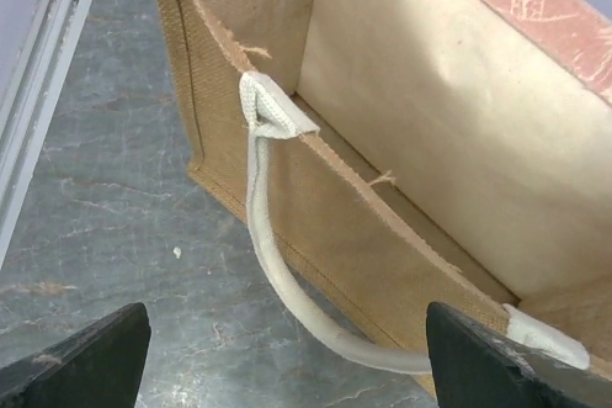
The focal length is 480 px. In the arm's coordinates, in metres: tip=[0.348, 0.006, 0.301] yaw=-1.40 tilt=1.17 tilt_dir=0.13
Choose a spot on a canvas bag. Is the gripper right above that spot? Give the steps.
Canvas bag: at (488, 169)
Where the gripper would land: (259, 363)
Error right in the picture ≈ 0.157 m
Error up in the picture ≈ 0.125 m
Picture right, in the arm's axes = (cos(yaw), sin(yaw)) = (cos(-1.40), sin(-1.40)) = (0.170, -0.985)
Picture up, in the arm's axes = (-sin(yaw), cos(yaw)) = (0.985, 0.170)
Move = error right × picture right + error up × picture up = 0.157 × (0.170, -0.985) + 0.125 × (0.985, 0.170) = (0.150, -0.133) m
New position = tip + move = (0.348, 0.006) + (0.150, -0.133) = (0.498, -0.127) m
Length of the move = √(0.150² + (-0.133)²) = 0.200 m
Lined up (within 0.02 m)? 0.200 ≥ 0.02, so no
